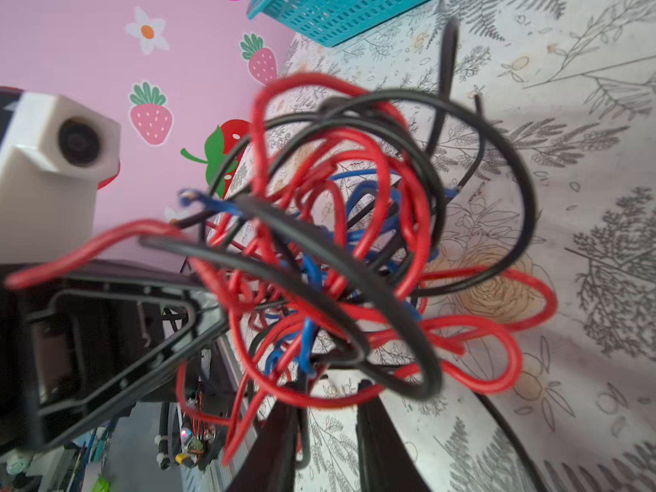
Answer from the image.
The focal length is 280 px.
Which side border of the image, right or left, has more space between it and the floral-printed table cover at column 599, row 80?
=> left
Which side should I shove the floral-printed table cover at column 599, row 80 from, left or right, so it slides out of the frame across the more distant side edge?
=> right
